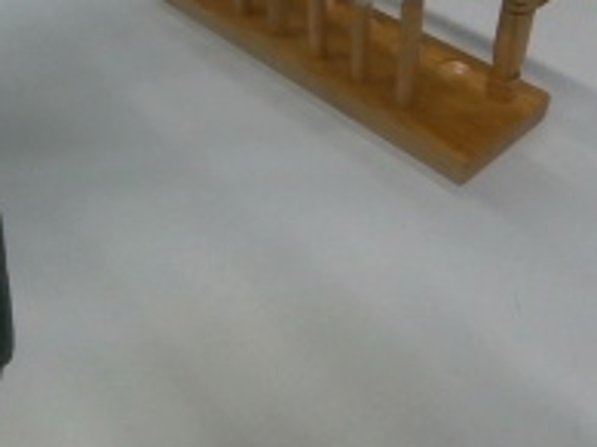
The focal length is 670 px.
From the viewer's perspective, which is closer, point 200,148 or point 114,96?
point 200,148

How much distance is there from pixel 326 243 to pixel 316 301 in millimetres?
30

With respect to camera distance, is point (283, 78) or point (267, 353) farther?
point (283, 78)

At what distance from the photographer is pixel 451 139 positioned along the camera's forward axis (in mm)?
304

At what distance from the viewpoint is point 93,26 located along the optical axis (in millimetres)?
407

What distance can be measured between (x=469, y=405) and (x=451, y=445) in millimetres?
17

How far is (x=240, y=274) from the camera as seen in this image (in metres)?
0.277

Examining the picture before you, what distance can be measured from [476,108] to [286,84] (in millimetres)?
103

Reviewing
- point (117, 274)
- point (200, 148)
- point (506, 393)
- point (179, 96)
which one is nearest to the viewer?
point (506, 393)

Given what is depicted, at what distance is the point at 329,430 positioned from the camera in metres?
0.232

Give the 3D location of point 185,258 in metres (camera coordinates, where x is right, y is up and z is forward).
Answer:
(-0.049, -0.015, 0.283)

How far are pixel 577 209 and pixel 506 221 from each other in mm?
32

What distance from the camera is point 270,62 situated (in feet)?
1.202

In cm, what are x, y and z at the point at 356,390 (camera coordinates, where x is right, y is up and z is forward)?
(2.0, -5.9, 24.2)

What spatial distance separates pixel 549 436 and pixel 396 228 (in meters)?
0.102

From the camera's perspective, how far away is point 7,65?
15.03 inches

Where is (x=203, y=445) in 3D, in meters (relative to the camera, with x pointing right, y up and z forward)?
(-0.033, -0.076, 0.230)

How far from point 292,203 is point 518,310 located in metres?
0.106

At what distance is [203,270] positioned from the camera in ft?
0.915

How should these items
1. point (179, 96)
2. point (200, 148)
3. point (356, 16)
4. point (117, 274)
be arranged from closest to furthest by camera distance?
1. point (117, 274)
2. point (356, 16)
3. point (200, 148)
4. point (179, 96)

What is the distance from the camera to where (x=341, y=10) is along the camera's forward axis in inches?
14.87

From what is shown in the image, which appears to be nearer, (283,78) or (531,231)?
(531,231)

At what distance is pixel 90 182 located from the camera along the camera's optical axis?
0.315 m
